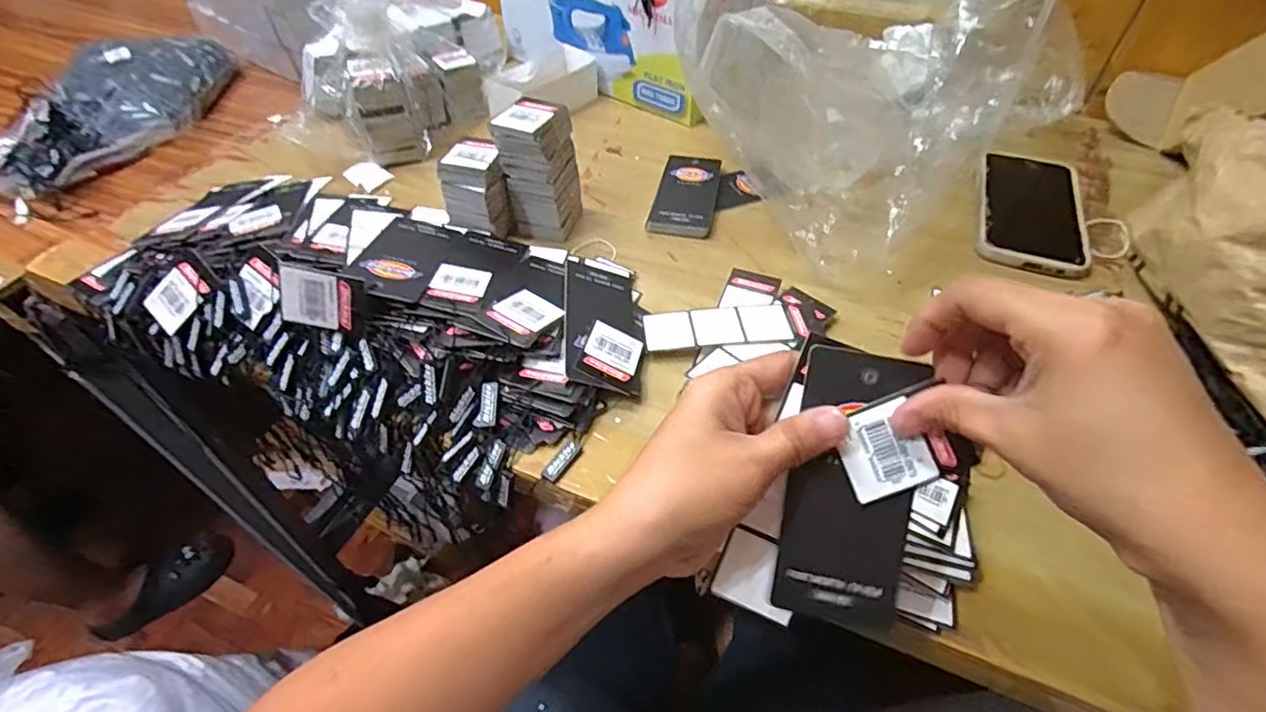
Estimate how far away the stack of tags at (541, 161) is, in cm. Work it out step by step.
Opposite edges: (523, 98), (560, 243)
Actual span ≈ 11.6 cm
Span in the image = sqrt((560 - 523)^2 + (243 - 98)^2) = 150 px
Focal length ≈ 590 px
Distance from the camera = focal length * actual span / span in the image = 590 * 11.6 / 150 = 45.6 cm
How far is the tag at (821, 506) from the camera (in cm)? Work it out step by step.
Opposite edges: (867, 352), (825, 619)
Actual span ≈ 11.0 cm
Span in the image = sqrt((867 - 825)^2 + (619 - 352)^2) = 270 px
Distance from the camera = focal length * actual span / span in the image = 590 * 11.0 / 270 = 24.0 cm
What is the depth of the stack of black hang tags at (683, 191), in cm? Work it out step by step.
Opposite edges: (690, 156), (676, 236)
Actual span ≈ 7.0 cm
Span in the image = sqrt((690 - 676)^2 + (236 - 156)^2) = 81 px
Distance from the camera = focal length * actual span / span in the image = 590 * 7.0 / 81 = 51.0 cm
